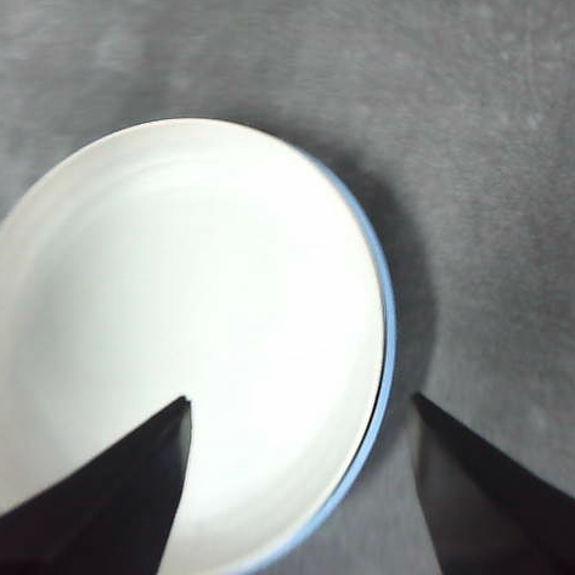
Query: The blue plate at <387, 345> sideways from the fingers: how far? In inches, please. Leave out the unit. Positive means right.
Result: +1.3
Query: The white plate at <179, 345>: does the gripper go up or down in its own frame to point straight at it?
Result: down
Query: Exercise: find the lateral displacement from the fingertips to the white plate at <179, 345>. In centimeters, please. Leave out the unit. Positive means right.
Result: -5.6
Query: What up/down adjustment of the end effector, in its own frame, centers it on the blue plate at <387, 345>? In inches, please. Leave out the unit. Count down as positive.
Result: +0.9
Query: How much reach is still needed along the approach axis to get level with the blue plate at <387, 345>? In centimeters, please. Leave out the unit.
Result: 7.4
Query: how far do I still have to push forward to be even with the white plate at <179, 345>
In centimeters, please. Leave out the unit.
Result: 12.6
